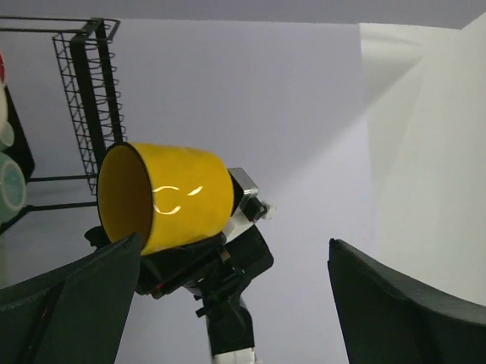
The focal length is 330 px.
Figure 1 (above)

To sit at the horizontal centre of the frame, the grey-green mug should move right.
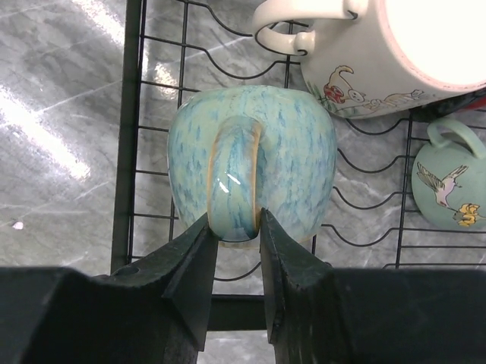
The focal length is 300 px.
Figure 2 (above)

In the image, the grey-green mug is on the right.
